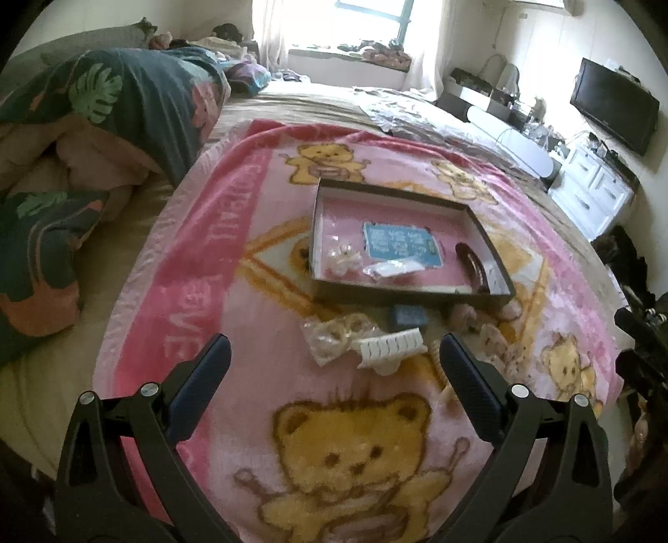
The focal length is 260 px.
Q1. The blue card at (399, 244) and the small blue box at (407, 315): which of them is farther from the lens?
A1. The blue card.

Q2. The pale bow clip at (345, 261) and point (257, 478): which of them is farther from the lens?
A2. The pale bow clip at (345, 261).

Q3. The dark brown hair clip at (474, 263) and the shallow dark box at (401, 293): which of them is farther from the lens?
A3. The dark brown hair clip.

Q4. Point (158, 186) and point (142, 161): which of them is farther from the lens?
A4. Point (158, 186).

